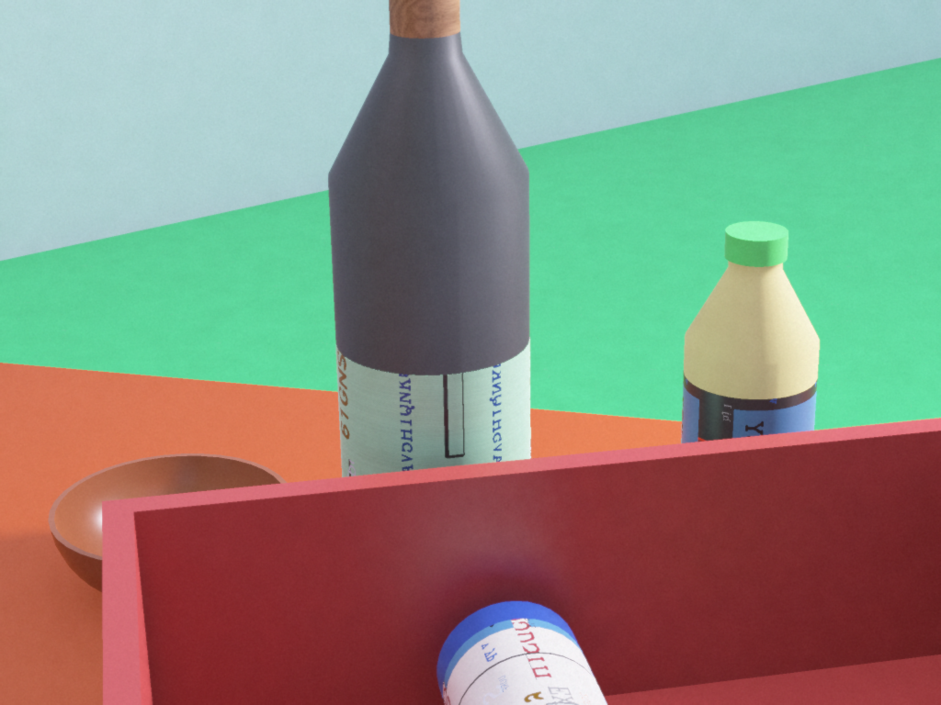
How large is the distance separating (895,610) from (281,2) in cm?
290.9

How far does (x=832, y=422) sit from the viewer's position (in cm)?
261.8

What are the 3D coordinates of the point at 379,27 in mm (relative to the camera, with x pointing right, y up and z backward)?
(-190, 682, -3702)

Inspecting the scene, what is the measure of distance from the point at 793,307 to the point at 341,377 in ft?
0.731

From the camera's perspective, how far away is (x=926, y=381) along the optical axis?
2754 mm

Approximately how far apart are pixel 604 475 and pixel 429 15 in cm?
20.9

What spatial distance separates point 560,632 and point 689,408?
17.0 centimetres

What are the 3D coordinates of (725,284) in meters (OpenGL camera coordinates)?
(0.123, 0.033, -0.851)

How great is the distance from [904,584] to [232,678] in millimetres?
307

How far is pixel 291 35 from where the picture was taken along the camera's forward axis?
3.583 metres

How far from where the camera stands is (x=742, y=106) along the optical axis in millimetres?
4337

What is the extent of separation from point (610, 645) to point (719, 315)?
6.67 inches

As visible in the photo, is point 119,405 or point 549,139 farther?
point 549,139

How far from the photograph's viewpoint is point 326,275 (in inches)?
127.91

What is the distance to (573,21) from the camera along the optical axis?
13.137 feet

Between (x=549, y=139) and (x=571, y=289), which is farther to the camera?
(x=549, y=139)

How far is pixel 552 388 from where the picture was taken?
2.751 meters

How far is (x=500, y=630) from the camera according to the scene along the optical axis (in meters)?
0.738

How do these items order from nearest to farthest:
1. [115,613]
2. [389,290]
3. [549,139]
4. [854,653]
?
[115,613] < [389,290] < [854,653] < [549,139]

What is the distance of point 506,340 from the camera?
2.529 ft

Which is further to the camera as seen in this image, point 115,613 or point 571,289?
point 571,289

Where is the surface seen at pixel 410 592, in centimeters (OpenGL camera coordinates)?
(-2.6, -10.4, -76.2)

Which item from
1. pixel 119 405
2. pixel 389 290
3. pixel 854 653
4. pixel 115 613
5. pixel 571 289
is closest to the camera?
pixel 115 613
